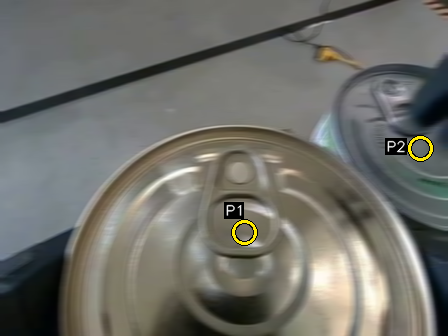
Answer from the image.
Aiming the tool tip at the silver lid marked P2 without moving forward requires 8cm to the right and 2cm up.
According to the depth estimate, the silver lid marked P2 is 13cm from the camera.
